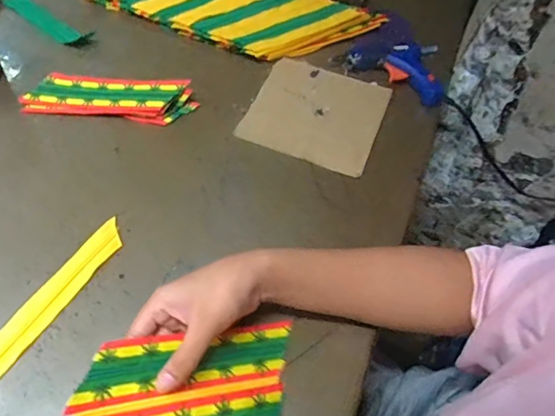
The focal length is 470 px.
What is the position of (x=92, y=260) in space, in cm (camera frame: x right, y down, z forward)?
(-18.2, 5.1, 45.0)

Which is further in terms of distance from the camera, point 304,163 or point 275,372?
point 304,163

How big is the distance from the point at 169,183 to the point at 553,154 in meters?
0.461

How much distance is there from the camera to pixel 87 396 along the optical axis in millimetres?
326

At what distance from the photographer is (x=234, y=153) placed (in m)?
0.548

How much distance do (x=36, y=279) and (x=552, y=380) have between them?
42.1 centimetres

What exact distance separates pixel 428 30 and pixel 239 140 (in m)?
0.606

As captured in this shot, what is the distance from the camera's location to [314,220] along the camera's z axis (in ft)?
1.676

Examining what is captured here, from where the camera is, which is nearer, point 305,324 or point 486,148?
point 305,324

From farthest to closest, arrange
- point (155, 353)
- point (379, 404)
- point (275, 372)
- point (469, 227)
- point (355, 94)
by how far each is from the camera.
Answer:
1. point (469, 227)
2. point (355, 94)
3. point (379, 404)
4. point (275, 372)
5. point (155, 353)

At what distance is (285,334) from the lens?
0.428 meters

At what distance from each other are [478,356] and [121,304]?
31.7 cm

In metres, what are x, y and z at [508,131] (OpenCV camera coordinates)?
(0.277, -0.092, 0.597)

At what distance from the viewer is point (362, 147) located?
0.570 meters

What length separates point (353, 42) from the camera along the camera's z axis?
663 mm

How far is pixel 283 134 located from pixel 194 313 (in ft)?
0.915

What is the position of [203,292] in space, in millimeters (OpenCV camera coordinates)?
(-57, 66, 360)

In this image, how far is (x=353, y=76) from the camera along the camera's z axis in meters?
0.641

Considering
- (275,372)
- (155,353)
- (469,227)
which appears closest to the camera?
(155,353)

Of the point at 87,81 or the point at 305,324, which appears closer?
the point at 305,324

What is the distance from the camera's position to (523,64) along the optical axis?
1.747 ft

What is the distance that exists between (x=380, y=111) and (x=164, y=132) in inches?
10.56

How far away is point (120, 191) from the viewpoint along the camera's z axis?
50.9cm
